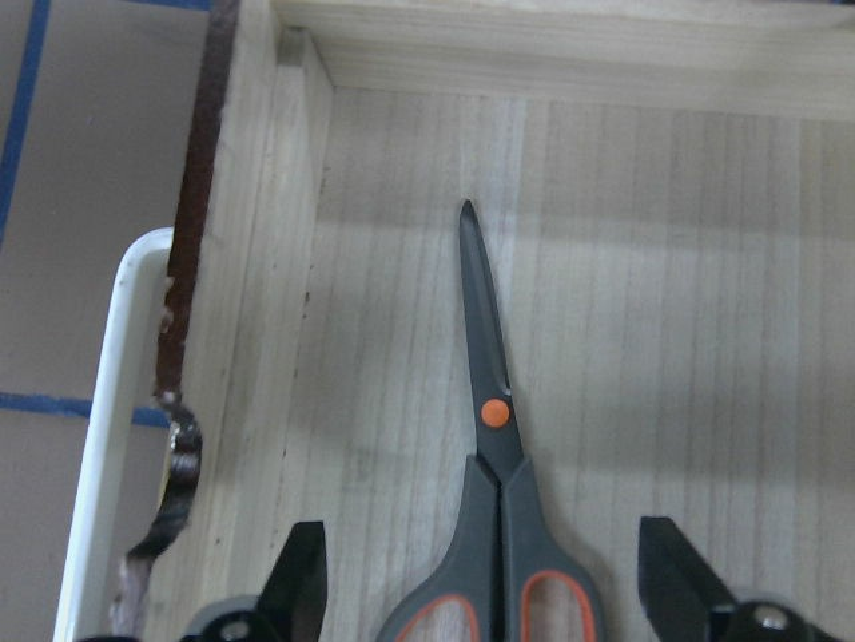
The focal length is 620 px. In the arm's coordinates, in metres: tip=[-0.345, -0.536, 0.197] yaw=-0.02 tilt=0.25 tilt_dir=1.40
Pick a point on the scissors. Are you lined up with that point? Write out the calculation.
Scissors: pixel (502, 549)
Spot straight below the gripper: (455, 501)
Offset right in the picture ~ 0.017 m
Offset up in the picture ~ -0.018 m
Picture right, in the arm's axes = (cos(yaw), sin(yaw)) = (cos(-0.02), sin(-0.02)) = (1.000, -0.020)
Picture up, in the arm's axes = (-sin(yaw), cos(yaw)) = (0.020, 1.000)
Move = offset right * picture right + offset up * picture up = 0.017 * (1.000, -0.020) + (-0.018) * (0.020, 1.000) = (0.017, -0.018) m
New position = tip + move = (-0.345, -0.536) + (0.017, -0.018) = (-0.328, -0.554) m
Distance to move = sqrt(0.017**2 + (-0.018)**2) = 0.025 m
Lined up (within 0.02 m)? 0.025 >= 0.02, so no
